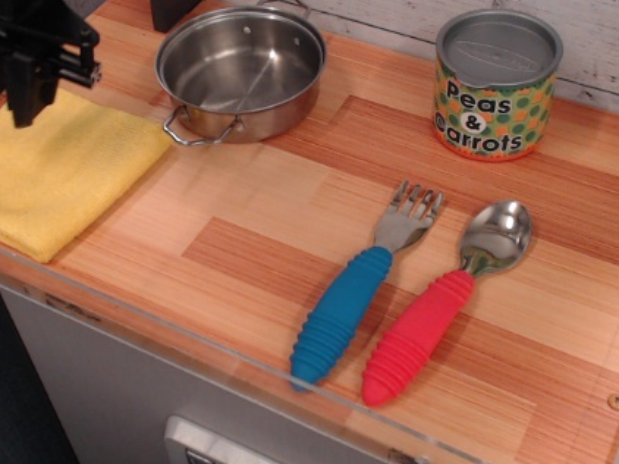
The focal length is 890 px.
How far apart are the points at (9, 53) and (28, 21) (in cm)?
2.9
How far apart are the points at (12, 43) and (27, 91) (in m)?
0.024
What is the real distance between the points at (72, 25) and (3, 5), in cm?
3.1
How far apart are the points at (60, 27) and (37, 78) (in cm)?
3.0
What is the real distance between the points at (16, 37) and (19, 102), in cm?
3.2
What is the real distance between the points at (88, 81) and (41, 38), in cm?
2.9
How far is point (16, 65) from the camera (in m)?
0.425
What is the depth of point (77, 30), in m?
0.417
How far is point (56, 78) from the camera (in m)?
0.458
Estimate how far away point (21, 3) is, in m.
0.415
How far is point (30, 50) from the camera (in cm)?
42.4
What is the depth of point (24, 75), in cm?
42.9
